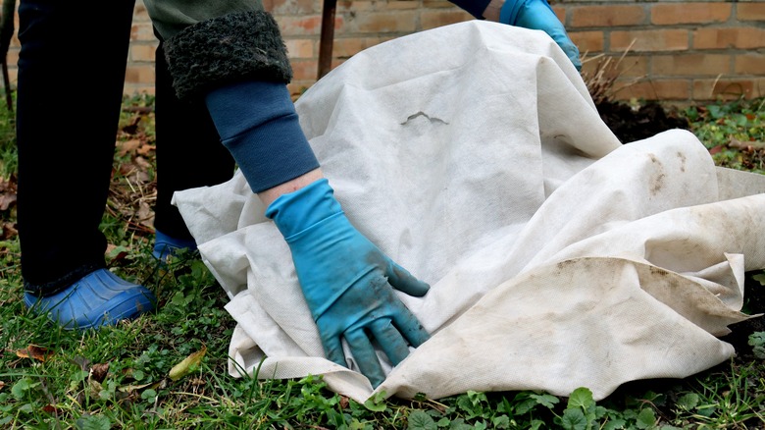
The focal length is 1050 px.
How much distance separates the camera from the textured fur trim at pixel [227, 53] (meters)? Roughly 1.364 meters.
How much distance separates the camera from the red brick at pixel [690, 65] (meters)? Roughly 2.636 meters.
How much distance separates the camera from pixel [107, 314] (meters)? Roughly 1.568 meters.
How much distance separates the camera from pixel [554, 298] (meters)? Roughly 1.324 meters.
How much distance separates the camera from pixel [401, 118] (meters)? Roughly 1.564 meters.
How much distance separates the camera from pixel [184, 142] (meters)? Roughly 1.786 meters.
